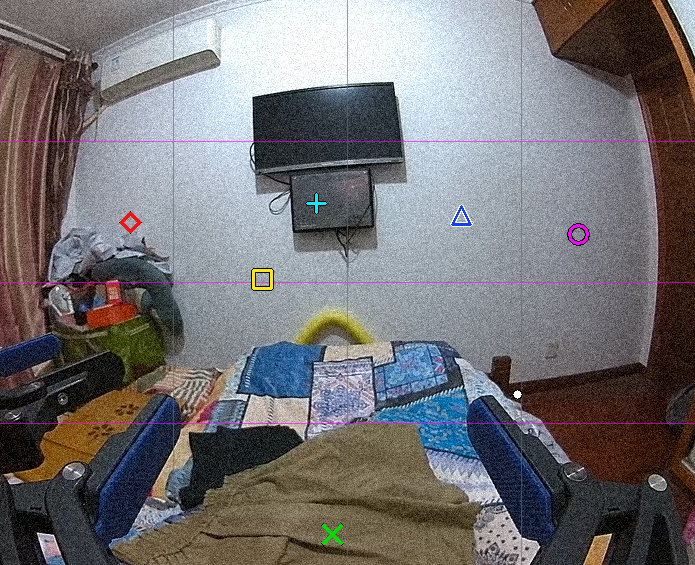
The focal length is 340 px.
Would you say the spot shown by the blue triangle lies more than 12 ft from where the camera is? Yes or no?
No
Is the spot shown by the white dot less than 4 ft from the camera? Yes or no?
No
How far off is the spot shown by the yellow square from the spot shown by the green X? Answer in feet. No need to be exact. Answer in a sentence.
The distance of the spot shown by the green X from the spot shown by the yellow square is about 5 ft.
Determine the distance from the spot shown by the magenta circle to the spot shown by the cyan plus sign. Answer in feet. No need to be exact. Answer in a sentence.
A straight line from the spot shown by the magenta circle to the spot shown by the cyan plus sign would be 5 ft long.
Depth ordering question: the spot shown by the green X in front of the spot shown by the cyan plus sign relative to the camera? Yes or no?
Yes
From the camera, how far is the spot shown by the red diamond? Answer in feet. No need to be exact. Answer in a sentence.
The spot shown by the red diamond appears at a camera distance of 6 ft.
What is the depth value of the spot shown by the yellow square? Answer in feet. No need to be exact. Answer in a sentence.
From where the picture was taken, the spot shown by the yellow square is about 6 ft away.
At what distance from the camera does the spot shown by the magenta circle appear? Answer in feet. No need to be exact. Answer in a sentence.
From the viewpoint of this photo, the spot shown by the magenta circle is 5 ft away.
